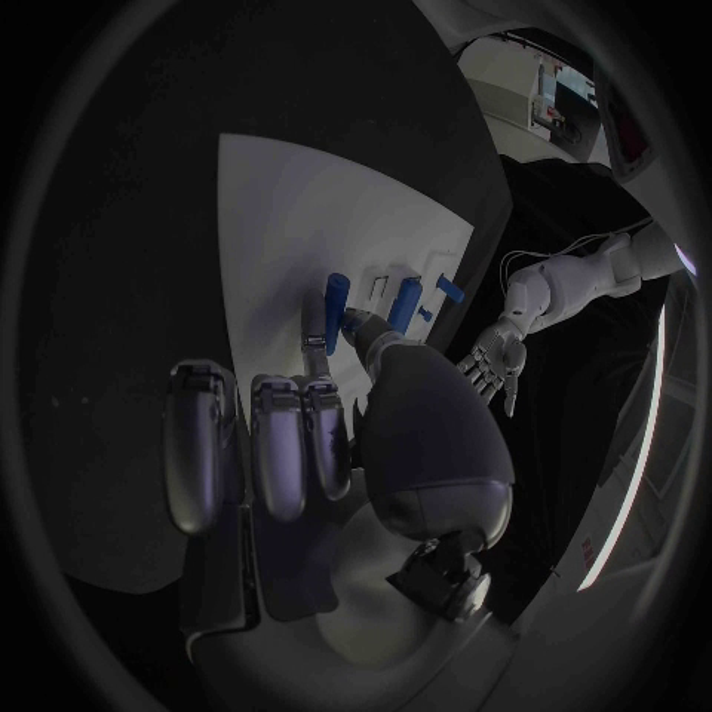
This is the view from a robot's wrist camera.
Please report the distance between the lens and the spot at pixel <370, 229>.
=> roughly 0.151 m
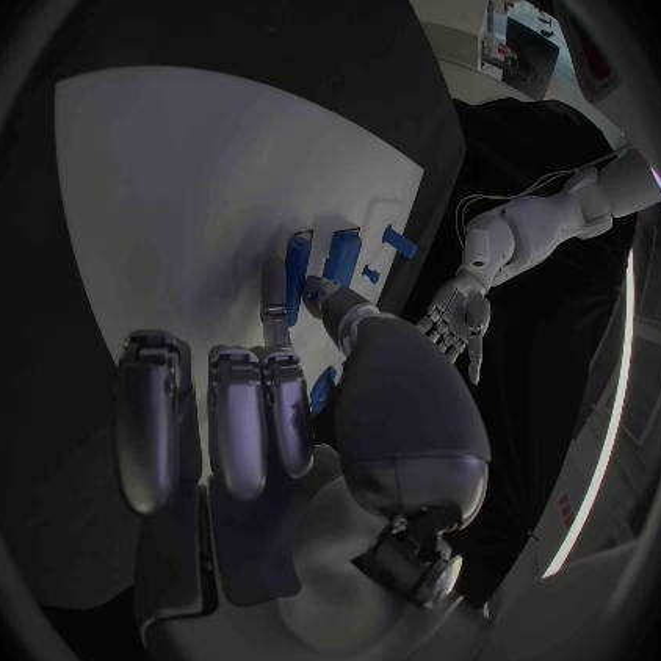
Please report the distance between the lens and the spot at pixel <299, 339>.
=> roughly 0.231 m
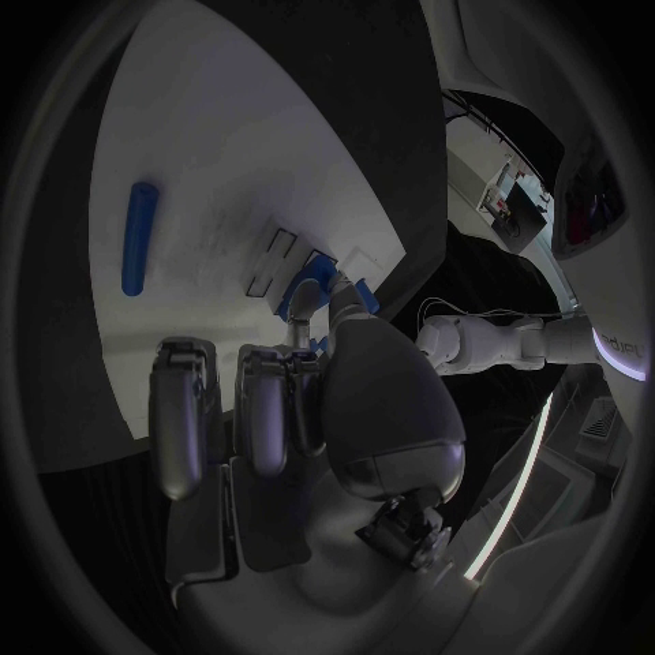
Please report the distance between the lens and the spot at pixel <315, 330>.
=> roughly 0.300 m
